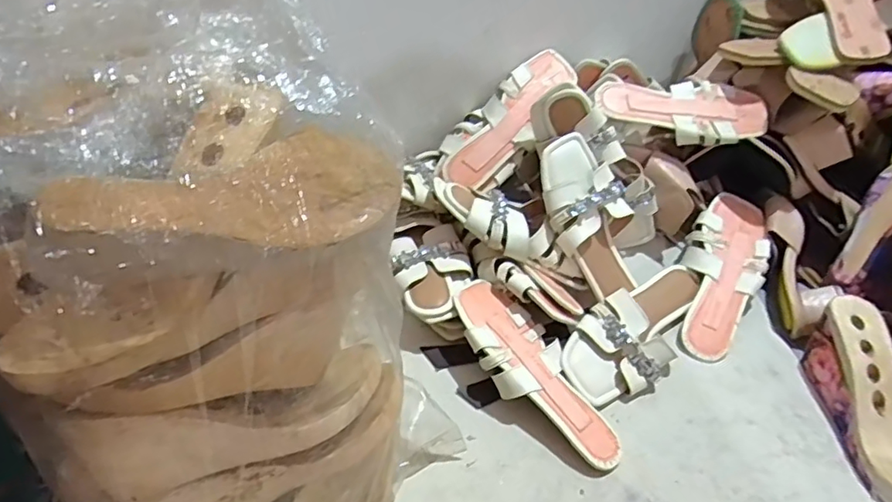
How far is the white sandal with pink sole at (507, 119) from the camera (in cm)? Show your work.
Edges: (560, 53), (451, 182)
Physical span ≈ 22.3 cm
Apparent span = √((560 − 451)² + (182 − 53)²) = 169 px
Focal length ≈ 570 px
Distance from the camera = focal length × physical span ÷ apparent span = 570 × 22.3 ÷ 169 = 75.2 cm
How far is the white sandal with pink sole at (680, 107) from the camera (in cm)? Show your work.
Edges: (597, 106), (767, 111)
Physical span ≈ 23.0 cm
Apparent span = √((767 − 597)² + (111 − 106)²) = 170 px
Distance from the camera = focal length × physical span ÷ apparent span = 570 × 23.0 ÷ 170 = 77.1 cm
